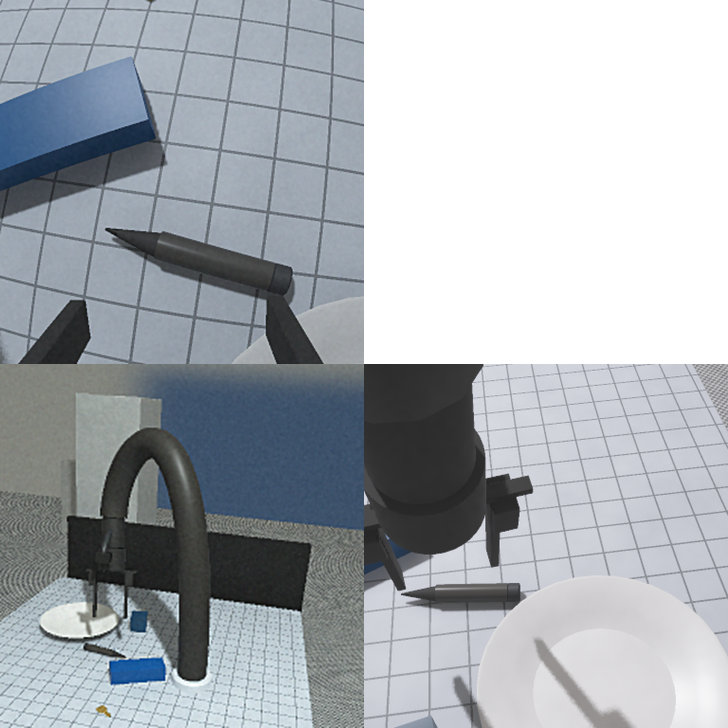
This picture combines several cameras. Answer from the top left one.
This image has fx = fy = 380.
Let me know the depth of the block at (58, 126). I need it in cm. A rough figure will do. Roughly 22cm from the viewpoint.
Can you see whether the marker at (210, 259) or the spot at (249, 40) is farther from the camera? That would be the spot at (249, 40).
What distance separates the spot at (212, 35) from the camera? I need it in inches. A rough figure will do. Around 10in.
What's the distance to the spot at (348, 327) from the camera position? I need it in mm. Somewhere near 197mm.
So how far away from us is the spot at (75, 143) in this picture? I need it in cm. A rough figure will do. Maybe 22cm.
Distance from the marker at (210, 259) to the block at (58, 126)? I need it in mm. Looks like 120mm.
